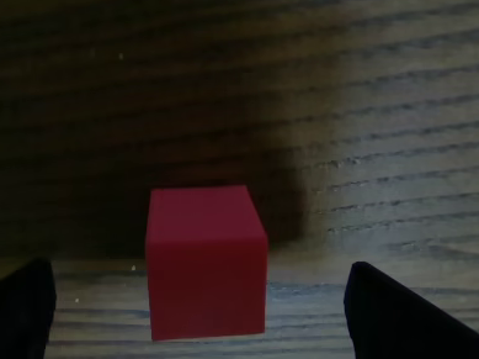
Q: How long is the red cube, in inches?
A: It measures roughly 1.4 inches.
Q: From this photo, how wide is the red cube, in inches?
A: I'd put it at 1.0 inches.
